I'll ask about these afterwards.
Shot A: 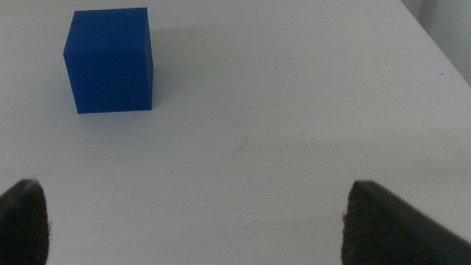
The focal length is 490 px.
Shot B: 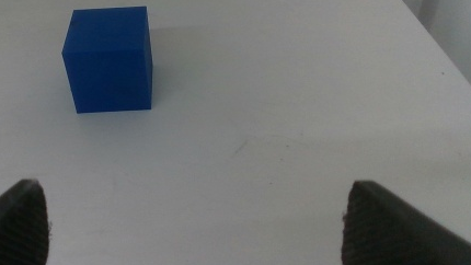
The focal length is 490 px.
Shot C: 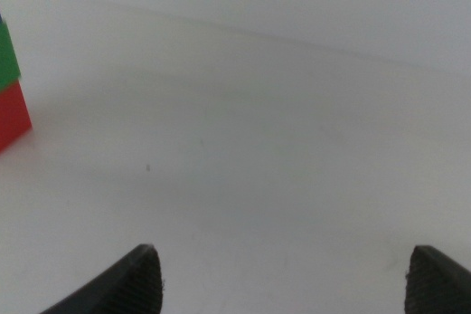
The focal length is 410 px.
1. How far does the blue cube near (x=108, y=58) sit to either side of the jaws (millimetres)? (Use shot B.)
left by 44 millimeters
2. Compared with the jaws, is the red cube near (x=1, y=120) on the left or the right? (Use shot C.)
left
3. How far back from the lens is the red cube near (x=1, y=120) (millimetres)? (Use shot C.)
345 millimeters
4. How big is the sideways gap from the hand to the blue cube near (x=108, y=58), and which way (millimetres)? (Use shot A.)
left by 45 millimeters
